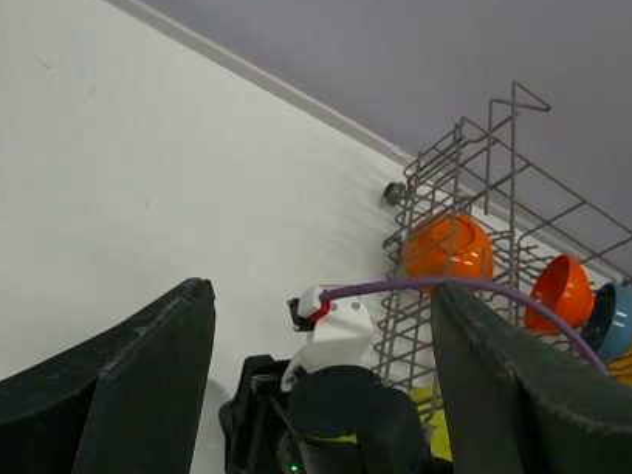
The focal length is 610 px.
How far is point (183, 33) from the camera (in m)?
0.767
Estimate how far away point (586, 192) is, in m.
0.942
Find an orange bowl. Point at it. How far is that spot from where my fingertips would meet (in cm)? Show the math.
Where the fingertips would meet: pixel (324, 290), depth ≈ 14.9 cm
Orange bowl: pixel (448, 245), depth ≈ 67.5 cm
Forward = object depth - fingertip depth = 67.5 - 14.9 = 52.6 cm
Right of the fingertips ≈ 11.7 cm
Down from the fingertips ≈ 0.7 cm
Total distance = √(forward² + right² + down²) = √(52.6² + 11.7² + 0.7²) = 53.9 cm
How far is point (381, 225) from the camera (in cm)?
81.1
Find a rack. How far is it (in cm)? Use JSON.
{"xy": [527, 200], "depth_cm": 96.5}
